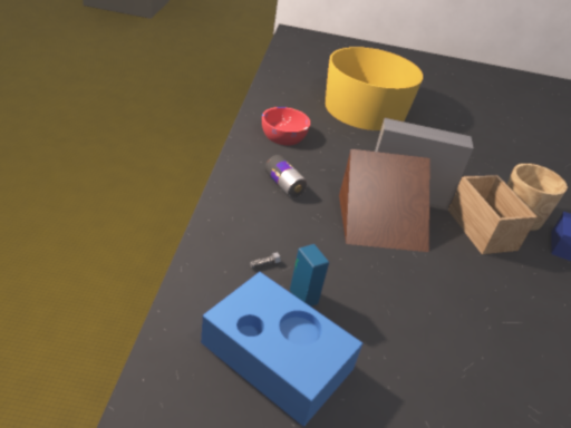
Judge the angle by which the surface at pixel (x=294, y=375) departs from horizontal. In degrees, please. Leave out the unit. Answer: 0
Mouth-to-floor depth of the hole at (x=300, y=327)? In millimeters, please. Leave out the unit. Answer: 9
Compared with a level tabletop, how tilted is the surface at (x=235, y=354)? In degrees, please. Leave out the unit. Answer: 90
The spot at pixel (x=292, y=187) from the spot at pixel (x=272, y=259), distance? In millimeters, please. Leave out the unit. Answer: 107
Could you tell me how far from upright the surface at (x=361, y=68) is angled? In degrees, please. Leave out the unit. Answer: 6
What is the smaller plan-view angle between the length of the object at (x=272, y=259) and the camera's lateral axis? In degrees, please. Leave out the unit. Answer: 27
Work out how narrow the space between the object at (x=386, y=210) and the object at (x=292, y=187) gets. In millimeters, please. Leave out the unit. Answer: 39
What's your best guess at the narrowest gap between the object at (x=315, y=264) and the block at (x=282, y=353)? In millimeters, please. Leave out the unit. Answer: 20
